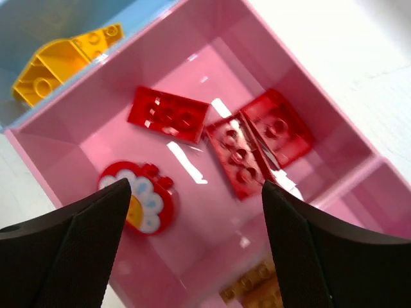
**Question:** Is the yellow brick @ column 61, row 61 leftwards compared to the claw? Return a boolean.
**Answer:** True

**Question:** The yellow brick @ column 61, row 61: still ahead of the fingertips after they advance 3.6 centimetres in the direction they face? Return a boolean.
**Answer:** True

